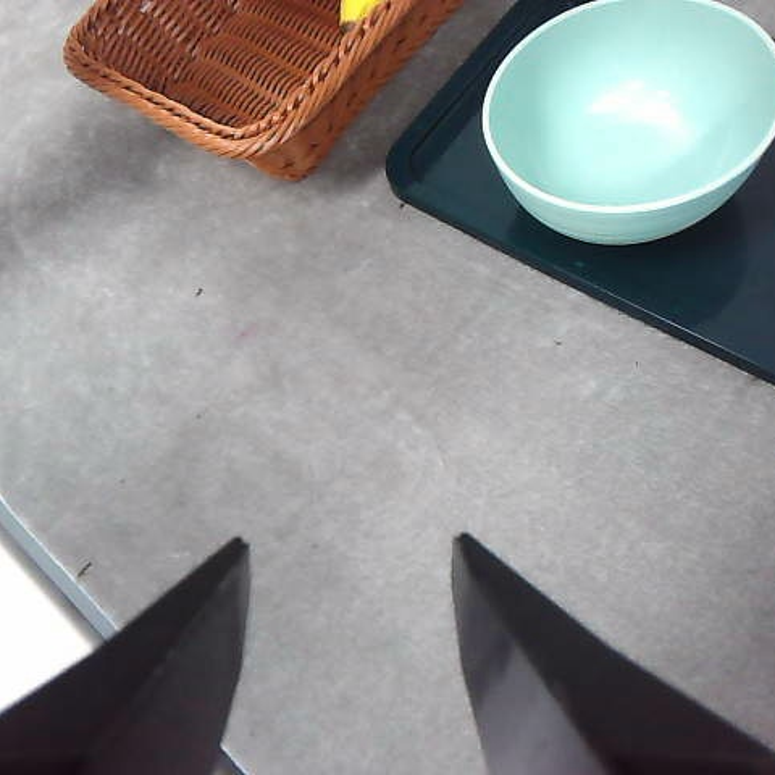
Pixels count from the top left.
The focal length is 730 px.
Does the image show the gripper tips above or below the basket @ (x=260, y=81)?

below

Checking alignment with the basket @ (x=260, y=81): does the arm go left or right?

left

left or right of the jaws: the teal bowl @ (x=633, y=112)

right

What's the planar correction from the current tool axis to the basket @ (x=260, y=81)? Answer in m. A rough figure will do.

left: 0.05 metres; up: 0.08 metres

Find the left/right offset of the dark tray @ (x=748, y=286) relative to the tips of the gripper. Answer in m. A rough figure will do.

right: 0.17 metres

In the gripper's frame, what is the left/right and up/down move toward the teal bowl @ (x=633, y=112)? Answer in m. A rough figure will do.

right: 0.14 metres; up: 0.07 metres

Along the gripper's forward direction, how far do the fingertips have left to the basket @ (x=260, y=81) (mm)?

391 millimetres

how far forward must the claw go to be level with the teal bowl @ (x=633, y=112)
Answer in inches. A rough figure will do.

11 inches

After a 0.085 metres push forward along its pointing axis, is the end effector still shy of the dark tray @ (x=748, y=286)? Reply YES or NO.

YES

